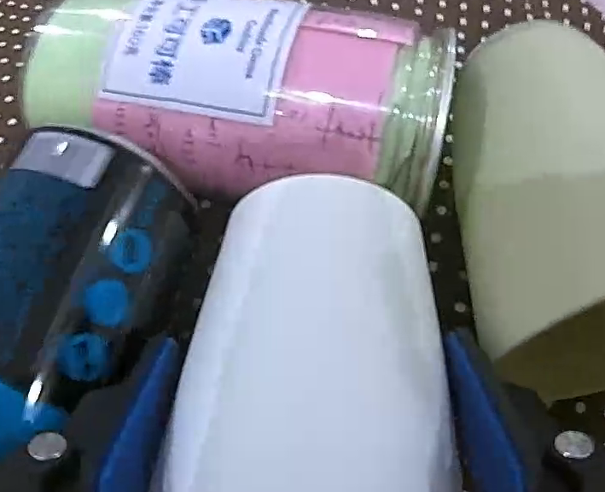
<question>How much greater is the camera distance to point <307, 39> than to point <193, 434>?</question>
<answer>About 0.046 m</answer>
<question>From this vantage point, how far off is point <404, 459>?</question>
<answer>About 0.084 m</answer>
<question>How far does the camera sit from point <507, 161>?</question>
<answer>About 0.119 m</answer>
